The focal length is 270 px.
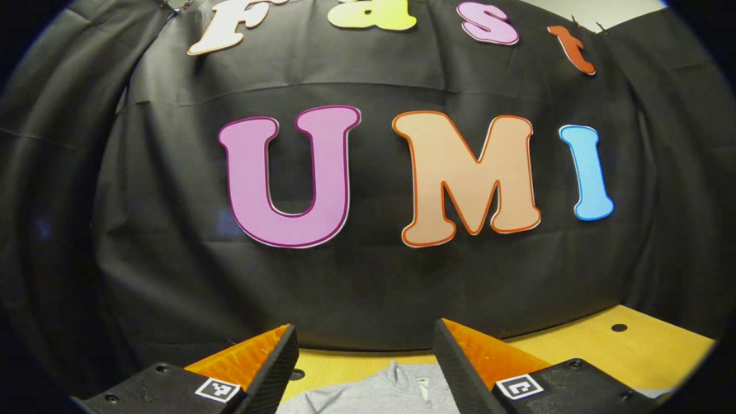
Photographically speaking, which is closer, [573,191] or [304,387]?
[304,387]

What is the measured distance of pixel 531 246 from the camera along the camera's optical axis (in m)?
0.49

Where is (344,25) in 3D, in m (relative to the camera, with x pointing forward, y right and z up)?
(0.531, -0.059, 0.533)

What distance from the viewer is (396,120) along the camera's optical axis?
1.645 ft

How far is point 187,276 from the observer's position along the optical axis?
0.51 m

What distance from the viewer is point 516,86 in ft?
1.66

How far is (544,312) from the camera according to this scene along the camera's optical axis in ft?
1.55

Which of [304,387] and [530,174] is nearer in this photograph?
[304,387]

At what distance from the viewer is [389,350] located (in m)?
0.53

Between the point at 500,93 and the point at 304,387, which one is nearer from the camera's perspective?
the point at 304,387

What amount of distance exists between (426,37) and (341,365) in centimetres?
91.4

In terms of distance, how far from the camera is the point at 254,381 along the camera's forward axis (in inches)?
2.89

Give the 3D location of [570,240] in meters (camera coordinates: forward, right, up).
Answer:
(0.471, 0.464, -0.086)

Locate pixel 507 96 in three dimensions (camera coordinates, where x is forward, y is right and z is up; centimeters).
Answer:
(50.6, 32.8, 29.3)

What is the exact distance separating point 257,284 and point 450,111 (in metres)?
0.60

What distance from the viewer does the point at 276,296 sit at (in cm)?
53.0

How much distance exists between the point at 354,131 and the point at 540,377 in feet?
1.69

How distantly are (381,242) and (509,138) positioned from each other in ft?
1.22

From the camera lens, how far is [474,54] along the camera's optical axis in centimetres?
51.7

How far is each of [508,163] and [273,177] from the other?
1.623 feet

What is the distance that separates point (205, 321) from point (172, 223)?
0.951 feet
